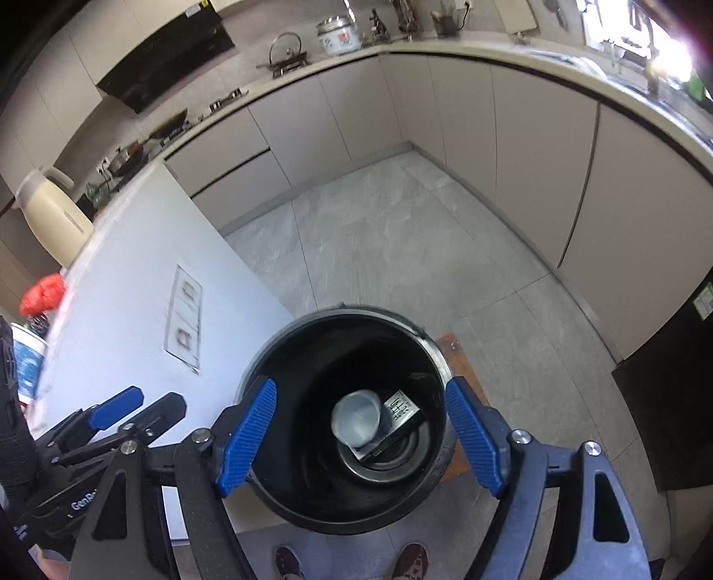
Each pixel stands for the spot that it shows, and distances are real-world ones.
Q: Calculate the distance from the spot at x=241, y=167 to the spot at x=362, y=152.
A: approx. 2.6 ft
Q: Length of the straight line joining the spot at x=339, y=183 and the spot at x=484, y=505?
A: approx. 6.2 ft
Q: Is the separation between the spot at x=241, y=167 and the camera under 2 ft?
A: no
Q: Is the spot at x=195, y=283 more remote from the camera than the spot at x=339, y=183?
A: no
